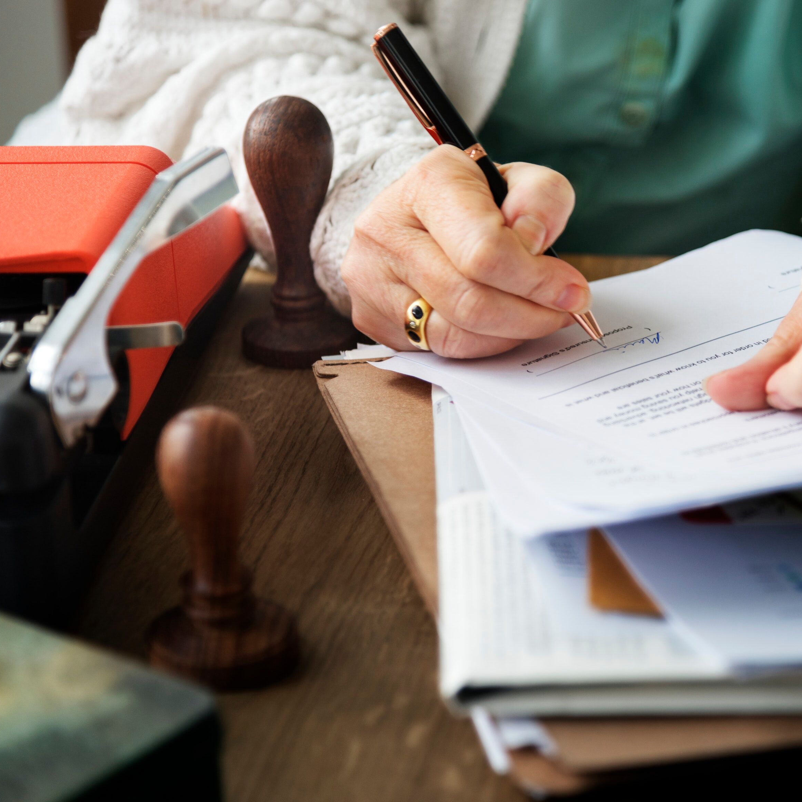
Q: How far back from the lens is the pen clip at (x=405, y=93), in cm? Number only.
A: 44.5
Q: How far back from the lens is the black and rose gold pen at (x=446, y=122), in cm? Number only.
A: 43.9
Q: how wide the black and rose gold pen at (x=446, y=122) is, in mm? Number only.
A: 13
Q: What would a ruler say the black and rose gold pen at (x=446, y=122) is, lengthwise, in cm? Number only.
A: 13.7
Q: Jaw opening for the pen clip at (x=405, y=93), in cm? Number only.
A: 0.3
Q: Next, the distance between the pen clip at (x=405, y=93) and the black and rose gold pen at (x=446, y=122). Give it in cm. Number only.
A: 2.0
